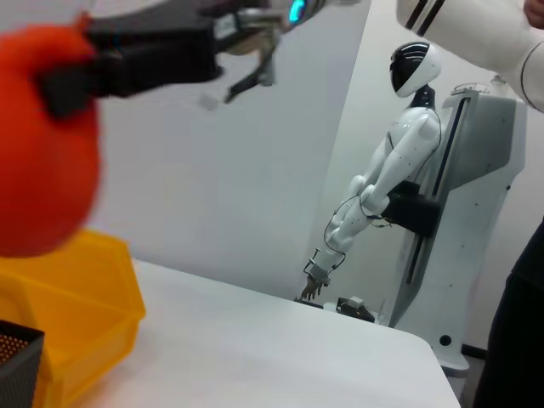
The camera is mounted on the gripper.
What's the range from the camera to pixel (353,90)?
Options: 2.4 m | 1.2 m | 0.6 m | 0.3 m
2.4 m
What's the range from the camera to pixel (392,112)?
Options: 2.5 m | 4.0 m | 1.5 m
2.5 m
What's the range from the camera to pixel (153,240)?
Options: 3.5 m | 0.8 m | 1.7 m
0.8 m
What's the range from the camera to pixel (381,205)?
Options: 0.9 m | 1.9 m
1.9 m
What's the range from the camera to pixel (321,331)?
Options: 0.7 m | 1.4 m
0.7 m
